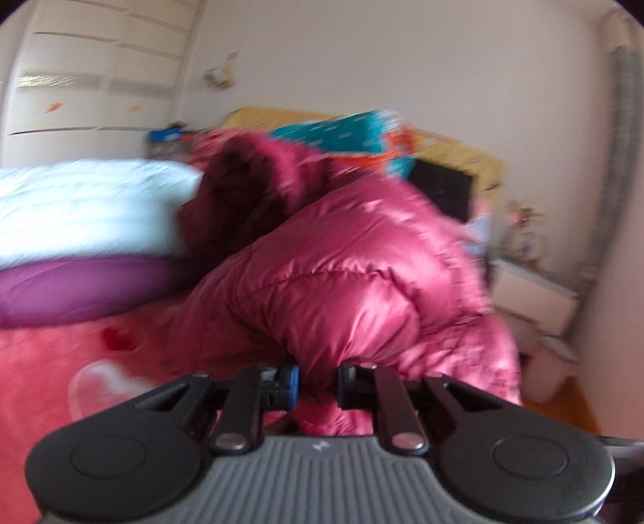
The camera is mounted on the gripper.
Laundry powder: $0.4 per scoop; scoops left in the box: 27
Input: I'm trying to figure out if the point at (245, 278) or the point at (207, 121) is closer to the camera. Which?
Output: The point at (245, 278)
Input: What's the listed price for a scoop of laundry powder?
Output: It's listed at $0.4 per scoop.
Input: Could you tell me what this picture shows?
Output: A gripper's two dark jaws are in front of a bed with a crumpled, shiny magenta puffy item, folded bedding and a patterned pillow, in a room with pale walls.
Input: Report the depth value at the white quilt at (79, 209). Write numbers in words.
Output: Twenty-seven centimetres
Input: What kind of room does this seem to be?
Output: A bedroom.
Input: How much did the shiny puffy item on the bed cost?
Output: Can't tell from the photo.
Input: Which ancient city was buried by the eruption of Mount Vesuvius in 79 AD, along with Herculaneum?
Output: Pompeii.
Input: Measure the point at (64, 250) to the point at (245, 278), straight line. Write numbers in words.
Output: Twenty-eight centimetres
